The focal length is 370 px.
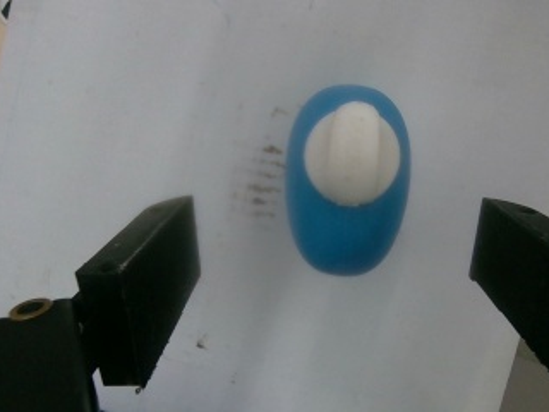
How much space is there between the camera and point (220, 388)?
326mm

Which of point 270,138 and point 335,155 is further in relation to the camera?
point 270,138

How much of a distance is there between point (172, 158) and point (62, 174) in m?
0.10

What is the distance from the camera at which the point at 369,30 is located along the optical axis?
1.008ft

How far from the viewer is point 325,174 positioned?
4.91 inches

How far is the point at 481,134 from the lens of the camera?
11.65 inches

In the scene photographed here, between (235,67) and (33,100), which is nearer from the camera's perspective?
(235,67)

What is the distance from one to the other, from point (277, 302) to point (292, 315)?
17mm

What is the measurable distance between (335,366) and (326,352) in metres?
0.01

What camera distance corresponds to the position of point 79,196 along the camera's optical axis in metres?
0.34

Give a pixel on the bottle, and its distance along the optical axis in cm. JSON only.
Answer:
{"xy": [347, 181], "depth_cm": 12.3}

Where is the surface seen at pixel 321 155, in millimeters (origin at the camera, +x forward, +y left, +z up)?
(123, -16, 17)

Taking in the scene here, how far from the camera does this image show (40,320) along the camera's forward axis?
66 millimetres

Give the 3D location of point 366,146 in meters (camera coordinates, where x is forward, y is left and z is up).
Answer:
(0.117, -0.029, 0.019)

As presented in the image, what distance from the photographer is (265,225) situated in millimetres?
320

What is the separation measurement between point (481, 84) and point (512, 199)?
9.8cm

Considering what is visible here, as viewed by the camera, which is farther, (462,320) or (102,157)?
(102,157)

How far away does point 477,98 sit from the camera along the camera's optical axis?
296 mm
